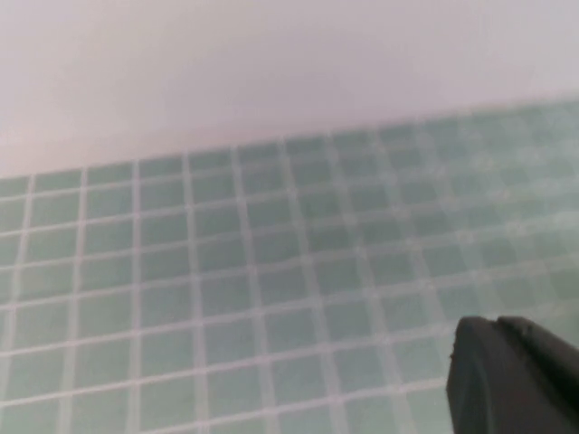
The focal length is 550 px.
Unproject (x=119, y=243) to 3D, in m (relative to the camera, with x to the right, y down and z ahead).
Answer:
(-0.159, 0.019, 0.533)

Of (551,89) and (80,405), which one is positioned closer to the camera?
(80,405)

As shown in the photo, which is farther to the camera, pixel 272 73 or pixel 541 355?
pixel 272 73

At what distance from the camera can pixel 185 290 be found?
0.497 m

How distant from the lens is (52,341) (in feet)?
1.498

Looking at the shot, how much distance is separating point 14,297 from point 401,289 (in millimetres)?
343

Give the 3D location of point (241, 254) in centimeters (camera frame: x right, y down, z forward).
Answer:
(-4.1, 2.9, 52.3)

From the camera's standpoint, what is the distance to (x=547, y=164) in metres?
0.598

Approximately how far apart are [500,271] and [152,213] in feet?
1.108

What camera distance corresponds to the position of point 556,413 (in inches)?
3.01

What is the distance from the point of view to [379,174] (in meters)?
0.580

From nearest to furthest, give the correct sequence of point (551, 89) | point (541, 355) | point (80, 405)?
point (541, 355) → point (80, 405) → point (551, 89)

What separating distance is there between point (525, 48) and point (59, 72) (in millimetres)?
447

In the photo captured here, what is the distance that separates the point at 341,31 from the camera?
0.504 m

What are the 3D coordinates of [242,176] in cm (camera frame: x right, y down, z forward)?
(-4.4, -5.0, 57.7)

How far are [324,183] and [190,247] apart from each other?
0.157m

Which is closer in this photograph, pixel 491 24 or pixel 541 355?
pixel 541 355

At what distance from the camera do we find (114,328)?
1.536ft

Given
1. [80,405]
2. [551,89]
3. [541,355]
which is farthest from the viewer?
[551,89]

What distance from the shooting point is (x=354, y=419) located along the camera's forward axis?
415mm

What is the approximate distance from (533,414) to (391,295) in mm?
426

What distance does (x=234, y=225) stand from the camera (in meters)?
0.545

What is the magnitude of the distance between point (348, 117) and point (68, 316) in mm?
336
